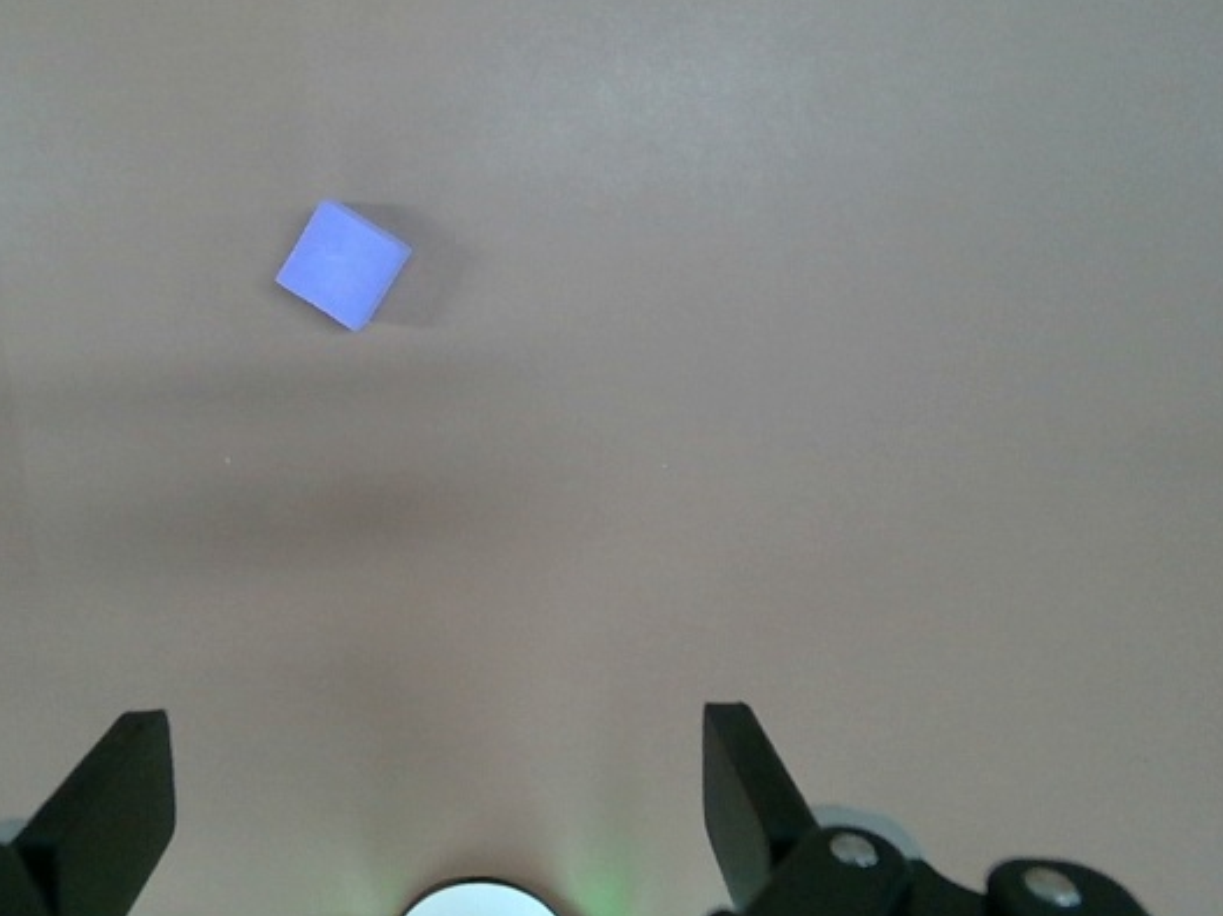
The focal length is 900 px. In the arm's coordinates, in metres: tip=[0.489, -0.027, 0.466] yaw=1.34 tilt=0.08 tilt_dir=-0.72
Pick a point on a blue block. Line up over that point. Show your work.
Blue block: pixel (345, 261)
Spot straight below the gripper: (501, 354)
Gap right in the picture ≈ -0.094 m
Gap up in the picture ≈ 0.068 m
Picture right, in the arm's axes = (cos(yaw), sin(yaw)) = (cos(1.34), sin(1.34)) = (0.229, 0.973)
Picture up, in the arm's axes = (-sin(yaw), cos(yaw)) = (-0.973, 0.229)
Move = gap right × picture right + gap up × picture up = -0.094 × (0.229, 0.973) + 0.068 × (-0.973, 0.229) = (-0.088, -0.076) m
Target = tip + move = (0.489, -0.027) + (-0.088, -0.076) = (0.401, -0.103) m
Length of the move = √((-0.088)² + (-0.076)²) = 0.116 m
Lined up already (within 0.02 m)? 0.116 ≥ 0.02, so no
